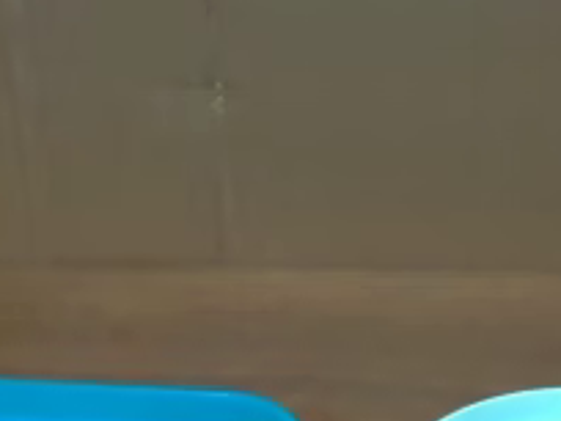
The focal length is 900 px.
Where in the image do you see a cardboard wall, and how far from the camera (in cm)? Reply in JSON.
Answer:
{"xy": [215, 37], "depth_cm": 61.2}

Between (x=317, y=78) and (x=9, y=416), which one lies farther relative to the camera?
(x=317, y=78)

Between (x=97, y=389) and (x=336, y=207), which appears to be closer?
(x=97, y=389)

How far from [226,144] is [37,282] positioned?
0.565ft

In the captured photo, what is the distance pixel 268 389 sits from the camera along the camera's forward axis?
1.601 ft

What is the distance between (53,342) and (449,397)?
0.249 meters

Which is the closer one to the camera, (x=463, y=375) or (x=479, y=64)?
(x=463, y=375)

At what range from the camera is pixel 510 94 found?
589mm

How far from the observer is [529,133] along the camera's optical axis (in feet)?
1.951

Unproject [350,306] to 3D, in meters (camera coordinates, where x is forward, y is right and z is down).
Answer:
(0.584, 0.046, 0.064)

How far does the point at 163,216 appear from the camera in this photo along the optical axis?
26.00 inches

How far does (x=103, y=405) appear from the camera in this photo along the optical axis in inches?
18.10

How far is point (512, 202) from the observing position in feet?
2.003

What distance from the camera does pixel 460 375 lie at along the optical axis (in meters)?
0.491

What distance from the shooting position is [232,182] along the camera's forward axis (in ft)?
2.105

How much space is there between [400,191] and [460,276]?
7.2 centimetres

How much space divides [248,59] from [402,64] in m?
0.102

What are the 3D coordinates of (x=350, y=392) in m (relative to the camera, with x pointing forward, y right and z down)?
(0.481, 0.038, 0.099)
